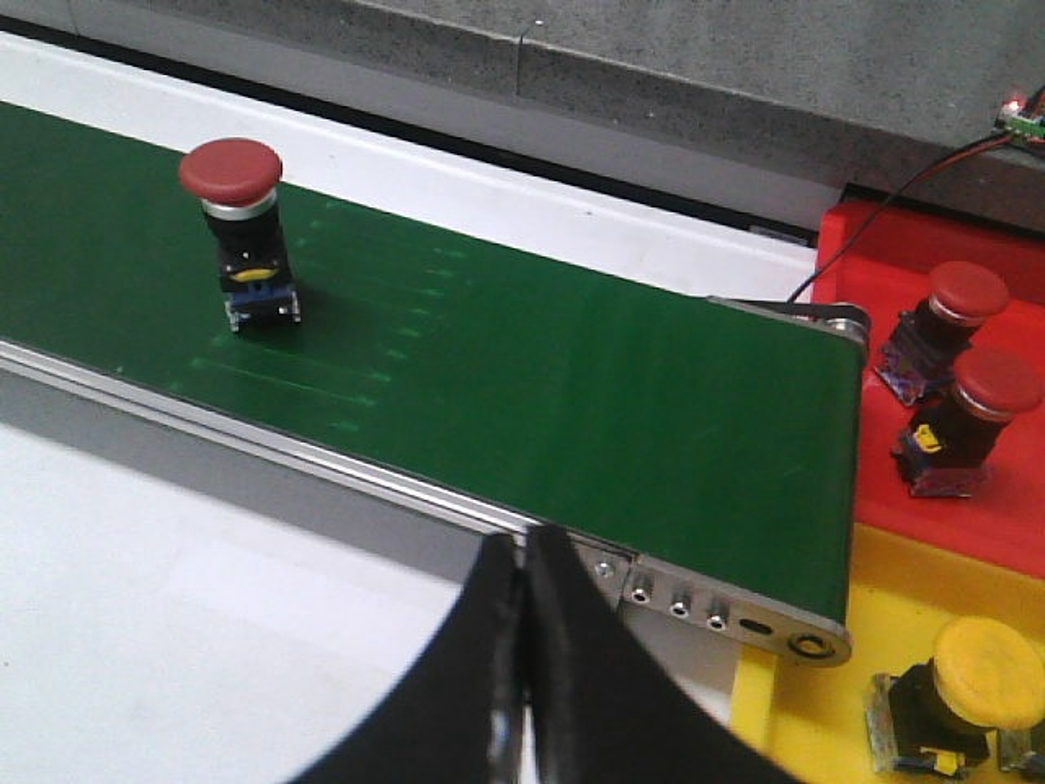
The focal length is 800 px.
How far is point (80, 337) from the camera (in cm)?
34.6
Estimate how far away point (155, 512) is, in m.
0.372
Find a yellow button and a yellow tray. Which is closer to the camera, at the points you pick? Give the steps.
Yellow button: at (988, 673), depth ≈ 26.5 cm
Yellow tray: at (800, 714), depth ≈ 32.9 cm
Comparison: 26.5 < 32.9
Closer to the camera: yellow button
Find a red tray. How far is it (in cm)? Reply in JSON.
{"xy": [996, 526], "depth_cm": 39.6}
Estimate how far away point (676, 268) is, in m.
0.518
